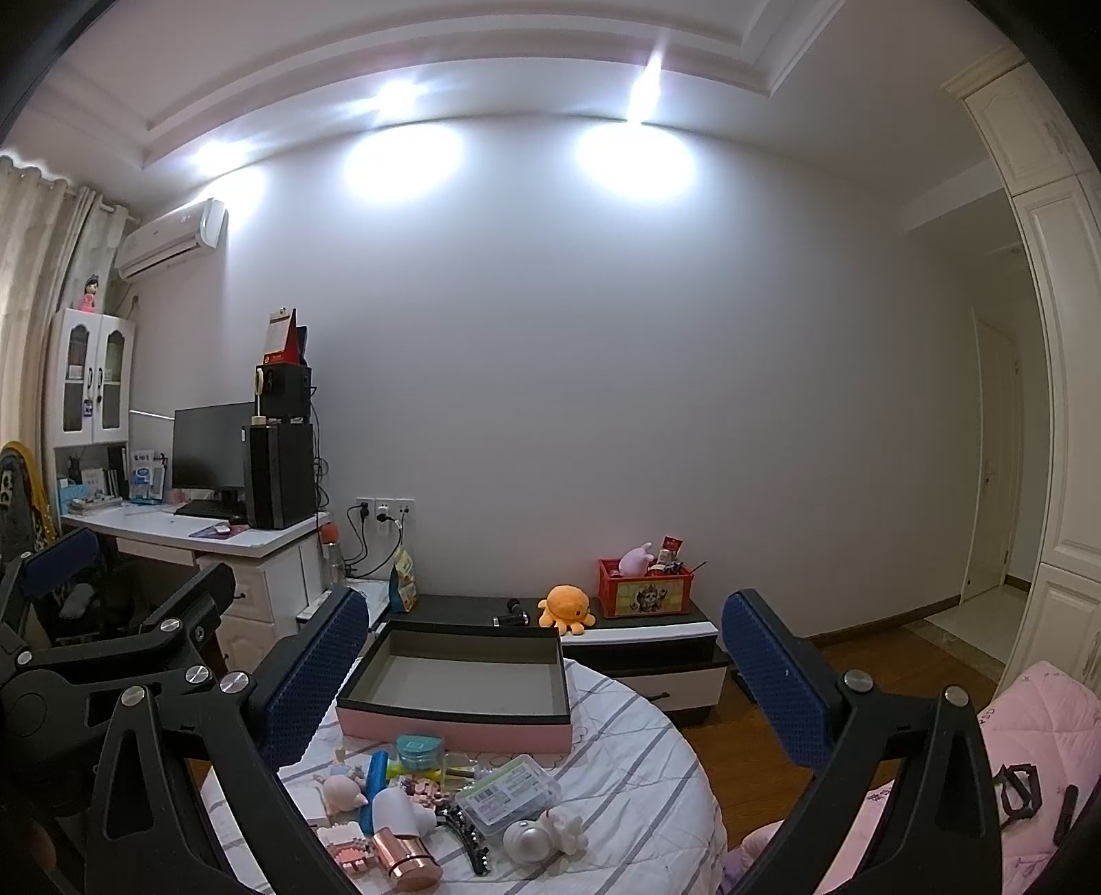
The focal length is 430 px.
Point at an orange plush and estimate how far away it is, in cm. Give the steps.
Pixel: (563, 607)
Edge pixels: (544, 611), (588, 609)
Size in the image = √((588 - 544)² + (611 - 609)²) = 44 px
Physical size ≈ 15.1 cm
Depth = focal length × physical size / size in the image = 430 × 15.1 / 44 = 147.6 cm
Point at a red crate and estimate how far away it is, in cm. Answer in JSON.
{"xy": [663, 595], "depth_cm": 145.5}
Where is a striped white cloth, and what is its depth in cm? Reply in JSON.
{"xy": [640, 790], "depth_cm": 34.4}
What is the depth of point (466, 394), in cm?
157.8
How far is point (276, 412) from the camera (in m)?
1.280
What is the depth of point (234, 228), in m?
1.454
